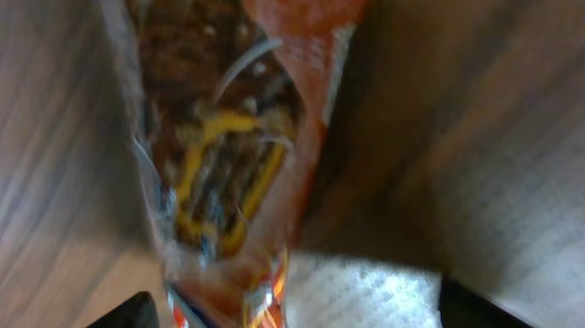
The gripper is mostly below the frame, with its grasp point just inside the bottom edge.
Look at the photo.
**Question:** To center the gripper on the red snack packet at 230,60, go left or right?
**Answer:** Left

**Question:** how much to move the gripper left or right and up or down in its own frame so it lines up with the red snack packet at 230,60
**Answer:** Left by 1.2 cm and up by 6.5 cm

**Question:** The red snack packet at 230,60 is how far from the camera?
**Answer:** 7.3 cm

